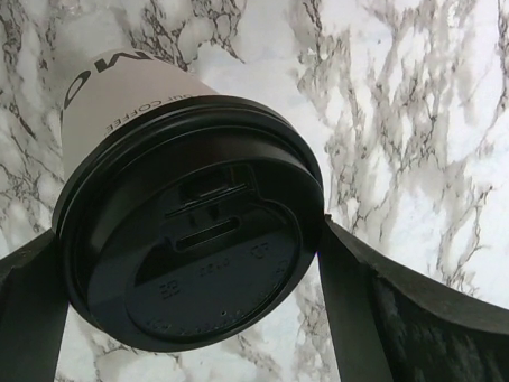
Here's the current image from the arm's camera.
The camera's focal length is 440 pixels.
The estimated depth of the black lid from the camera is 11.9 centimeters.
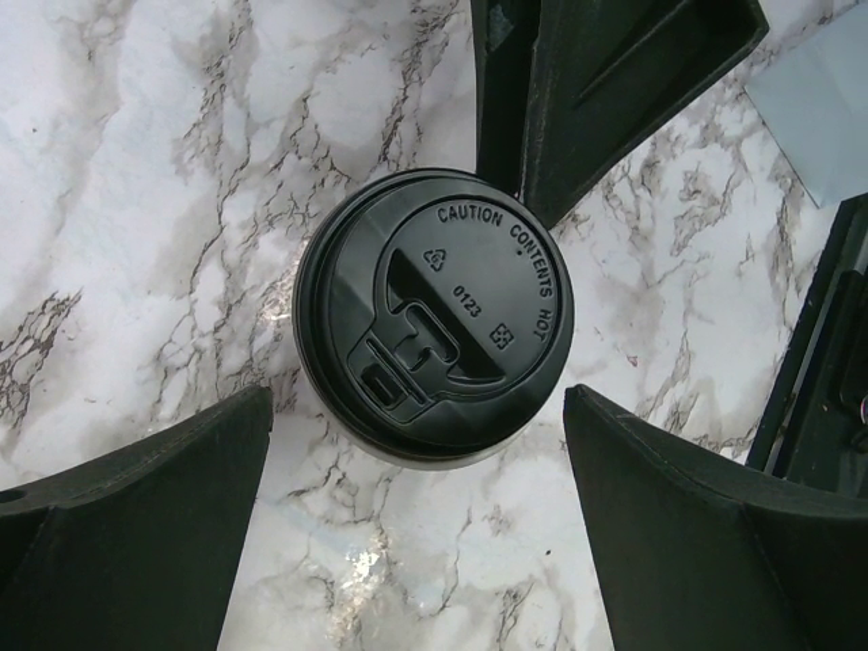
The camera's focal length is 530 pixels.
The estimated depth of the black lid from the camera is 15.5 centimeters.
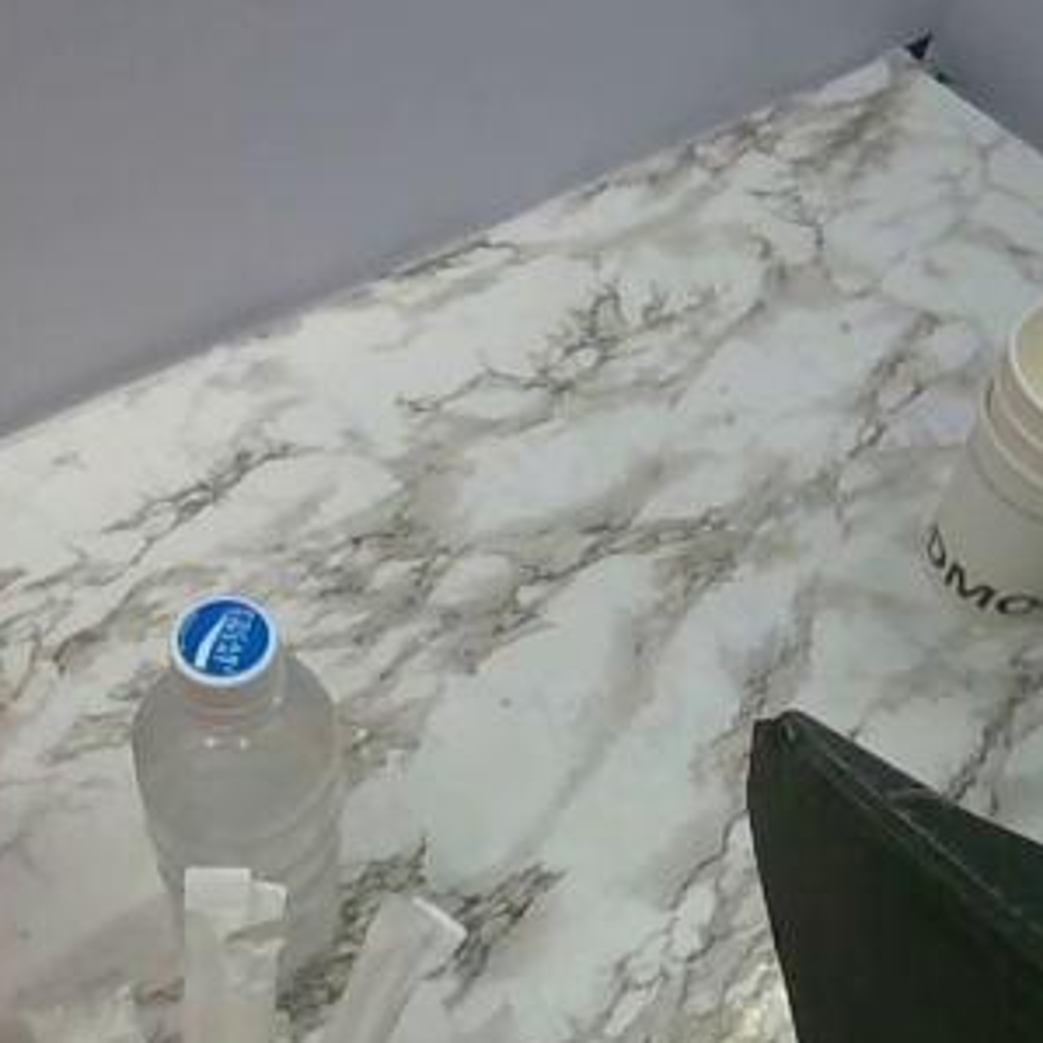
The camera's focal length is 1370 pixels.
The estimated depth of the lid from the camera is 36.8 centimeters.
